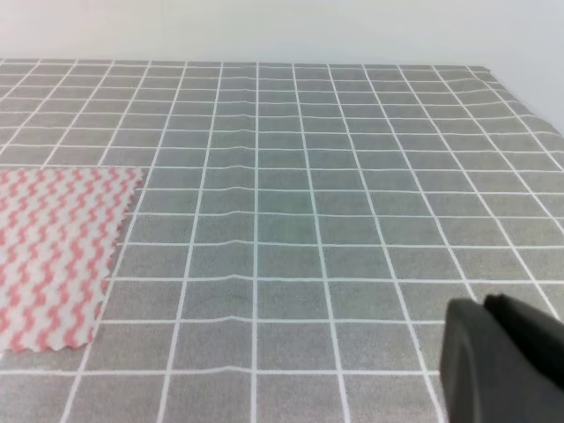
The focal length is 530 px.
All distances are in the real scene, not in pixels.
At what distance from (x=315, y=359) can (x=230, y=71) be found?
517 mm

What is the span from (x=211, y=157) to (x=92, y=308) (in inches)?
8.82

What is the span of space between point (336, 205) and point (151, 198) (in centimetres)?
16.1

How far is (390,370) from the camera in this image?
1.037 ft

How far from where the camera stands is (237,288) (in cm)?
37.1

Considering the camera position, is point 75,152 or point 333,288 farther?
point 75,152

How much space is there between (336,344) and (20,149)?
0.386 metres

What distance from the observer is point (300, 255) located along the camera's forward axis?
0.405m

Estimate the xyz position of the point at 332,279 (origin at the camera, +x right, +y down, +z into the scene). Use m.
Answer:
(0.043, 0.038, 0.382)

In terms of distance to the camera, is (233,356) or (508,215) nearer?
(233,356)

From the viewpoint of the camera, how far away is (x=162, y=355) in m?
0.321

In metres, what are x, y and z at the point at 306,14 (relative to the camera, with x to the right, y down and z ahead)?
(0.046, -0.288, 0.731)

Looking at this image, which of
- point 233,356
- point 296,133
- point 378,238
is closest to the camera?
point 233,356

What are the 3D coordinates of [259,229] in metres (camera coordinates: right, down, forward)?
(-0.010, 0.002, 0.431)

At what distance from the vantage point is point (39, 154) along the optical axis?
20.87 inches

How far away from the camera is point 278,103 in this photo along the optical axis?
64.8 cm

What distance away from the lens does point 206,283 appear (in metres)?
0.376

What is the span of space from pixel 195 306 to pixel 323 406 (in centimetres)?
11.1

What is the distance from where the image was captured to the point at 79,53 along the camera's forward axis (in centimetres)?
76.7

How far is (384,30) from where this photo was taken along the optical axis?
29.13 inches

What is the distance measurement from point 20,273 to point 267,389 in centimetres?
20.0

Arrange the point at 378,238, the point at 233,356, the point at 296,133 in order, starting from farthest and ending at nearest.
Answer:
1. the point at 296,133
2. the point at 378,238
3. the point at 233,356

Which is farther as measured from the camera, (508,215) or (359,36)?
(359,36)
